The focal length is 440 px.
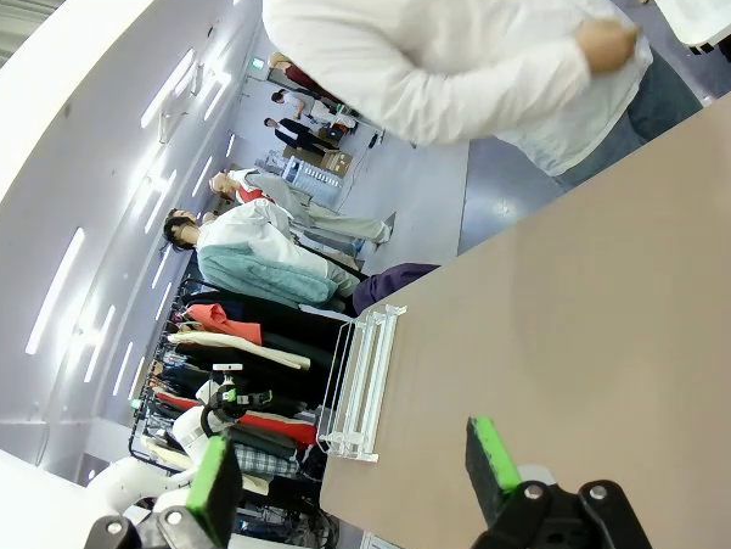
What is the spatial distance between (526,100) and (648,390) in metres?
0.405

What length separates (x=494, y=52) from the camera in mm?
592

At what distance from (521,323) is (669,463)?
345 millimetres

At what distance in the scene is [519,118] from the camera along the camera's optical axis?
1.895ft

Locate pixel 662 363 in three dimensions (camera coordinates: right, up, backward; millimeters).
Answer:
(327, -96, -402)

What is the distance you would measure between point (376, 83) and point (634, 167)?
0.389 meters

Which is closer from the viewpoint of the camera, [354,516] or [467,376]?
[467,376]

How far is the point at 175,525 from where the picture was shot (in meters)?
0.084

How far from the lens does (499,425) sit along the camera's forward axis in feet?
2.012

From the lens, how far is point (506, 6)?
565 millimetres

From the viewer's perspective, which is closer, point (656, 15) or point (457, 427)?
point (457, 427)

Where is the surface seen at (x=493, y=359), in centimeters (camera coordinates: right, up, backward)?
(20.9, -13.9, -69.2)

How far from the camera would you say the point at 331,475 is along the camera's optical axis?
1.085 m

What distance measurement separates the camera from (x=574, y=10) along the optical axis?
557mm

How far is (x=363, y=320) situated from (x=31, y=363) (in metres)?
3.067

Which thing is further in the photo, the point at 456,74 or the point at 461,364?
the point at 461,364

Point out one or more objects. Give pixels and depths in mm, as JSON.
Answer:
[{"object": "dispenser", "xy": [364, 377], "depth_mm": 1122}]

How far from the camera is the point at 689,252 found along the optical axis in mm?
412
